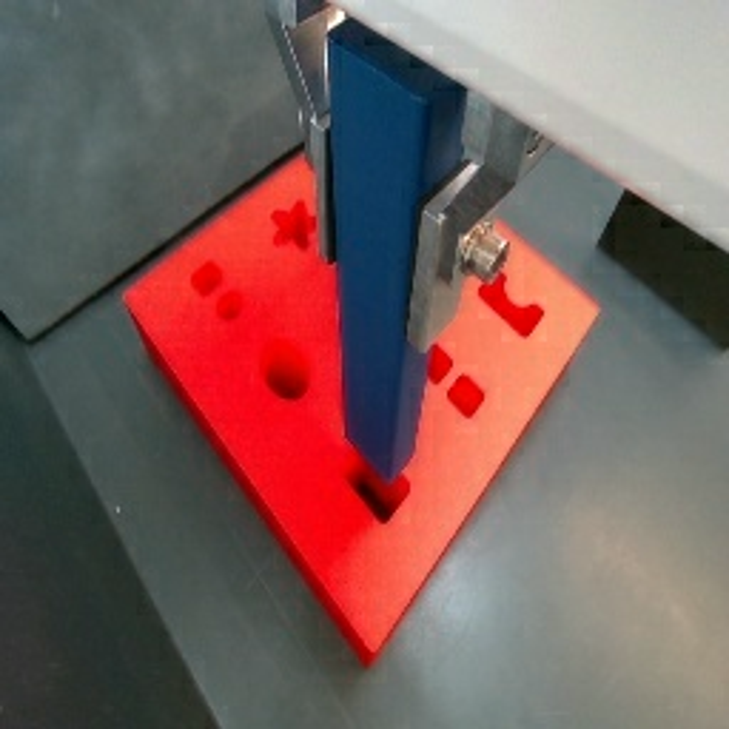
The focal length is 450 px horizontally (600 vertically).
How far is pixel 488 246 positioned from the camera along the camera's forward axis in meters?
0.11

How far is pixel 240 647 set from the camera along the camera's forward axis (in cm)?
25.2

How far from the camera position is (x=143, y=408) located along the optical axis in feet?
1.02

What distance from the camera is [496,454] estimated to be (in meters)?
0.26

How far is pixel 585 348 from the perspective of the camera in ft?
1.15

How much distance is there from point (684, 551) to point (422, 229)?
11.21 inches

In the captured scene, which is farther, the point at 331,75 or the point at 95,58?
the point at 95,58

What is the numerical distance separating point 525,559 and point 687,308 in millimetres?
226

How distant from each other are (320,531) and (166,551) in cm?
10.7

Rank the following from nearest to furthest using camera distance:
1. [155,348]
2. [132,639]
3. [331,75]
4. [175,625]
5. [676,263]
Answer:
[331,75] < [132,639] < [175,625] < [155,348] < [676,263]

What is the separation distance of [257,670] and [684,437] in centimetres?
31.6

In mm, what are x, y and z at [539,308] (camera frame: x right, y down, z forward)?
(125, -30, 303)

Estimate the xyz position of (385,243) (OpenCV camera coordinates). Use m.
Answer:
(0.009, -0.027, 0.128)

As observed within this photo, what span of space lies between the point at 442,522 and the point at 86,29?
0.36m

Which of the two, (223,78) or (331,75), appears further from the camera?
(223,78)

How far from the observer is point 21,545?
20.0 centimetres

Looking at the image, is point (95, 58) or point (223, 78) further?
point (223, 78)

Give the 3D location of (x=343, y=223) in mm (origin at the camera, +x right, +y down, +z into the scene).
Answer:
(-4, -34, 138)

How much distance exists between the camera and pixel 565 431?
1.046 feet

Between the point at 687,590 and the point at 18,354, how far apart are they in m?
0.46

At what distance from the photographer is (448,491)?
0.24 metres

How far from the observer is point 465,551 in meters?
0.28

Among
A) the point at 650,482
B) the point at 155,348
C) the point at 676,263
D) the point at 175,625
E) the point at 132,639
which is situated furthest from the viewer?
the point at 676,263
